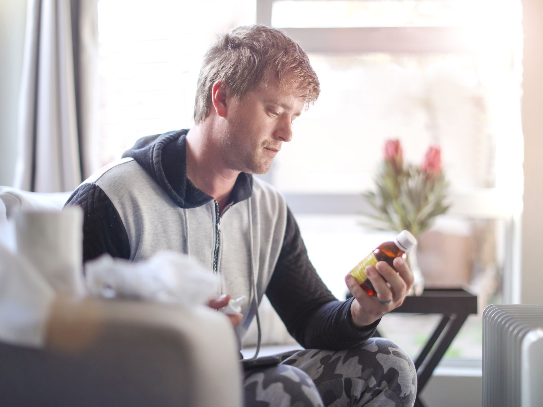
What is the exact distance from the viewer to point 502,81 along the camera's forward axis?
2.01m

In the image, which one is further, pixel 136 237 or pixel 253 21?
pixel 253 21

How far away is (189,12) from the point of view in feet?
6.55

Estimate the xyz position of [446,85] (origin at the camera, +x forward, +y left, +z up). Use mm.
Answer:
(2032, -761, 514)

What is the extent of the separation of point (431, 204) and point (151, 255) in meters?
1.19

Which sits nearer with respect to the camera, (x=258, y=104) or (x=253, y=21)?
(x=258, y=104)

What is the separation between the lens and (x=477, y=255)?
206cm

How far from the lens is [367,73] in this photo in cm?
206

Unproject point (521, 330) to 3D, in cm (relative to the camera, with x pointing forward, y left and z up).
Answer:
(92, -49, -25)

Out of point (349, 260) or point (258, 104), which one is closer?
point (258, 104)

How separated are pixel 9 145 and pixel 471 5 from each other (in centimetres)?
201

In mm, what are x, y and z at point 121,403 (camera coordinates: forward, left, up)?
(537, 173, -230)

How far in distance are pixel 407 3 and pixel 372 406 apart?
1.72 m

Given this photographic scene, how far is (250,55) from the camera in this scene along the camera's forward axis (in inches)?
46.8

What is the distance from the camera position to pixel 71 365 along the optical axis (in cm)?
54

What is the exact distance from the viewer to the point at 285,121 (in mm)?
1204

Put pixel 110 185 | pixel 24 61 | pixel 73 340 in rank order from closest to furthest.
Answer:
1. pixel 73 340
2. pixel 110 185
3. pixel 24 61

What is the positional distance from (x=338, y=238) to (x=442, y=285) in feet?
1.59

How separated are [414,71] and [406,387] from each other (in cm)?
148

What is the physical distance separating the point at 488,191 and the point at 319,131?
2.54 ft

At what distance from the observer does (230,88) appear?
1.20m

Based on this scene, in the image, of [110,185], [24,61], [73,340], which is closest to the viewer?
[73,340]

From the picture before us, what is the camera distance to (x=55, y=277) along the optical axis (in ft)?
1.87
